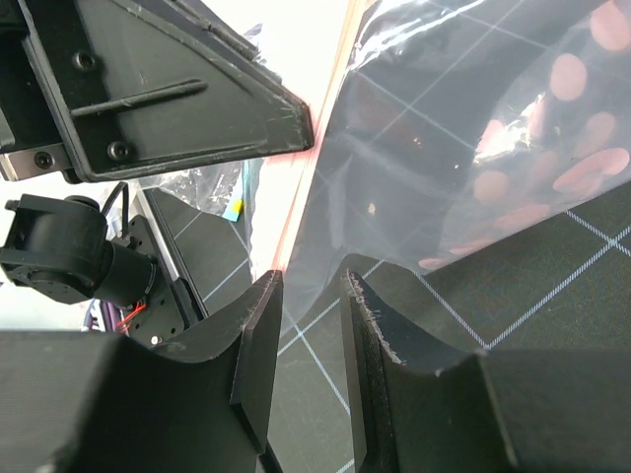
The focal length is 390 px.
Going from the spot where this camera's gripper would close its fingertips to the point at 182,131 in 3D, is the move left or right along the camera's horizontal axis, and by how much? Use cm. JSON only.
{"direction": "left", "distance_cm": 4.1}

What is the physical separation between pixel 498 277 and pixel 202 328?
0.247 metres

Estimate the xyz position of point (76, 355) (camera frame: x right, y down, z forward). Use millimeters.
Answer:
(-21, 10, 33)

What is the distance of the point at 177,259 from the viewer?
1.455 feet

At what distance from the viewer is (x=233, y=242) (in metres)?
0.415

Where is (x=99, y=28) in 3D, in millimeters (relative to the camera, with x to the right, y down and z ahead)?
(-70, -67, 123)

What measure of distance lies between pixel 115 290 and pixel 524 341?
374mm

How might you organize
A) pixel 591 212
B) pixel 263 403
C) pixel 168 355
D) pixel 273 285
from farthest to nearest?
1. pixel 591 212
2. pixel 273 285
3. pixel 263 403
4. pixel 168 355

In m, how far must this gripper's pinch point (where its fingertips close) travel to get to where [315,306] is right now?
0.195

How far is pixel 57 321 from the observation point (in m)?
0.516

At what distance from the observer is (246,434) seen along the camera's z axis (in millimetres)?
82

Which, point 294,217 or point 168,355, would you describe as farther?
point 294,217

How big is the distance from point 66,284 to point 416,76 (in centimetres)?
39.1

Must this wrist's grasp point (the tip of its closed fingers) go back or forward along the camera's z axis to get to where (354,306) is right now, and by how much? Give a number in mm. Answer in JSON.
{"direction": "back", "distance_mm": 41}

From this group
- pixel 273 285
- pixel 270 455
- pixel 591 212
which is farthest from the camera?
pixel 270 455

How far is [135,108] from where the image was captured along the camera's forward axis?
0.130 metres

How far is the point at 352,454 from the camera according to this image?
10.96 inches

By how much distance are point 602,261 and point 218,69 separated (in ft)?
0.873

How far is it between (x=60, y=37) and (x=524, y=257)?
287 mm

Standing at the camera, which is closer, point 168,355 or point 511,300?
point 168,355

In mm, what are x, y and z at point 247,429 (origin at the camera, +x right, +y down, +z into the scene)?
(-15, 42, 82)

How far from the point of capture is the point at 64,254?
33.3cm

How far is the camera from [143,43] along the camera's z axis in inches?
4.68

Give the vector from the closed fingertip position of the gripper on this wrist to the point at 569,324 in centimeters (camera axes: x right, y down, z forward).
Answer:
(16.6, 3.9, 9.7)

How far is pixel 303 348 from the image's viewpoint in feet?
1.081

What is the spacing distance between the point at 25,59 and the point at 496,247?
289 mm

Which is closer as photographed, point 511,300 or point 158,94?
point 158,94
